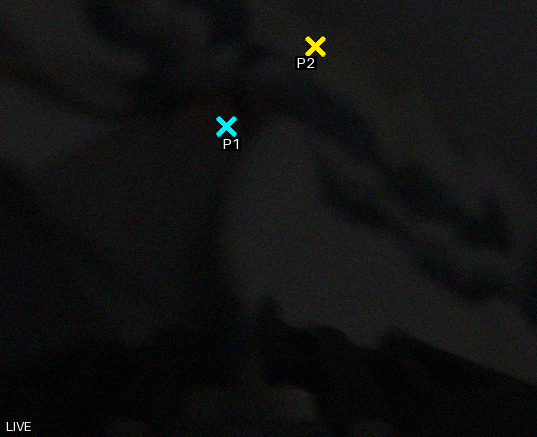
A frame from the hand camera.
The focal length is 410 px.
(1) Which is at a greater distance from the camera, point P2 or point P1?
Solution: point P2
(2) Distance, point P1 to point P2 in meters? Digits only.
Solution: 0.264
